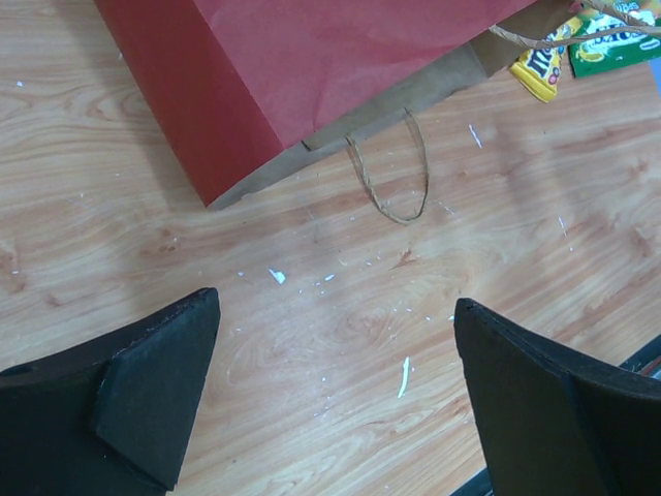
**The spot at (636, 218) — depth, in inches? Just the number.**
20.2

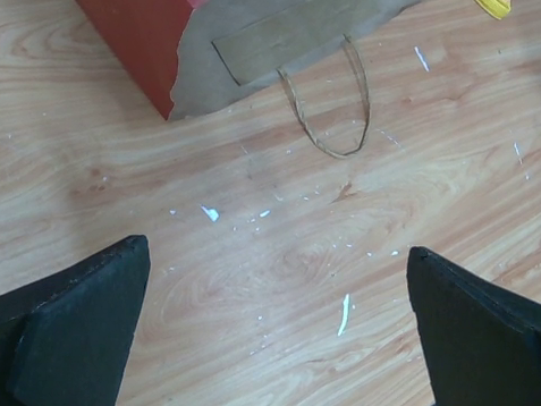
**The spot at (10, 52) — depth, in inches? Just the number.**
11.4

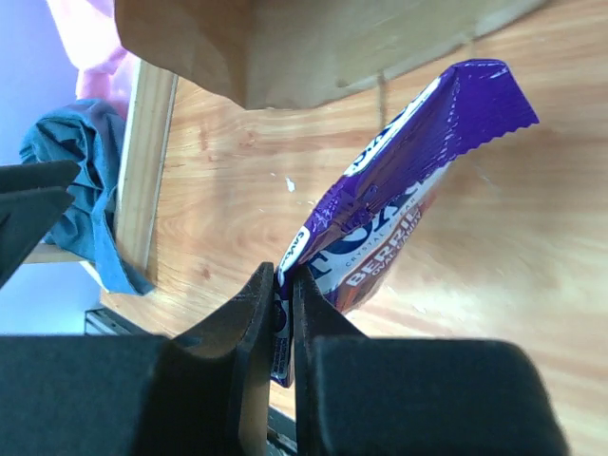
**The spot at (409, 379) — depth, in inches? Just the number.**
1.2

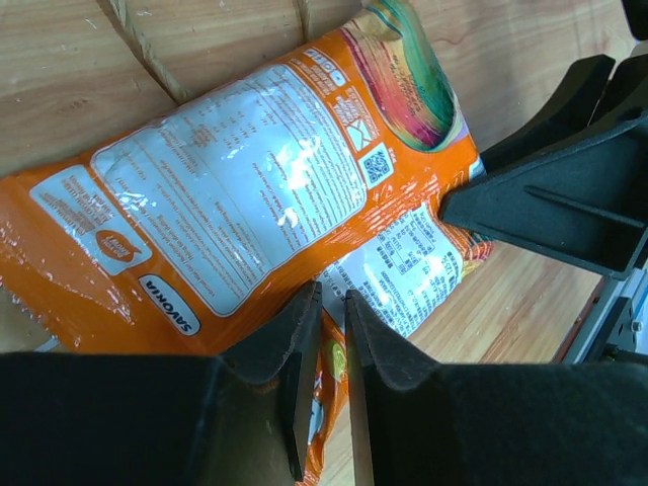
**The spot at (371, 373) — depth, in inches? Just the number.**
2.8

